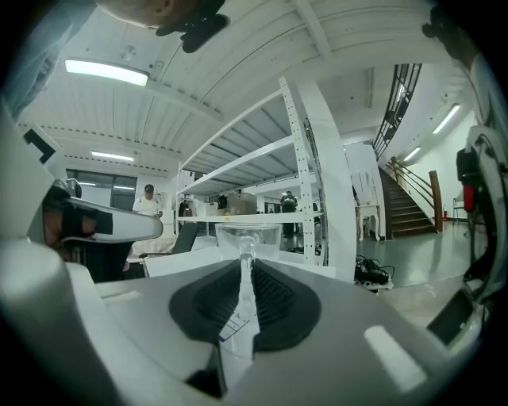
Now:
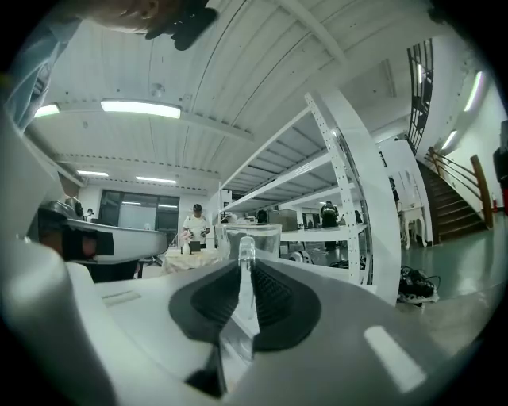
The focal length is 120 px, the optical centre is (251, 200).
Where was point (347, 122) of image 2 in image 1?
[317, 113]
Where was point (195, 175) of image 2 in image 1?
[155, 153]
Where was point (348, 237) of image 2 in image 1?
[304, 219]
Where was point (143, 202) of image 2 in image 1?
[98, 183]
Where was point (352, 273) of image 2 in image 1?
[307, 257]
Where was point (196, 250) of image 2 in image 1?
hidden
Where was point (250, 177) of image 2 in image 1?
[212, 157]
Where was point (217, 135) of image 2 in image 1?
[184, 111]
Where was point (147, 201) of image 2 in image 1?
[102, 182]
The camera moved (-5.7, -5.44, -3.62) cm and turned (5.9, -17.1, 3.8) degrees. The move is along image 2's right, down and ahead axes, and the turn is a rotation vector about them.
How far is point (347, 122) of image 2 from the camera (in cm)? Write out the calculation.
Same point in image 1: (317, 113)
Lens distortion: too large to triangulate
Estimated depth ≈ 77.9 cm
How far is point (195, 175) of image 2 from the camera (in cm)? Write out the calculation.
Same point in image 1: (155, 153)
Lens distortion: too large to triangulate
Estimated depth ≈ 331.0 cm
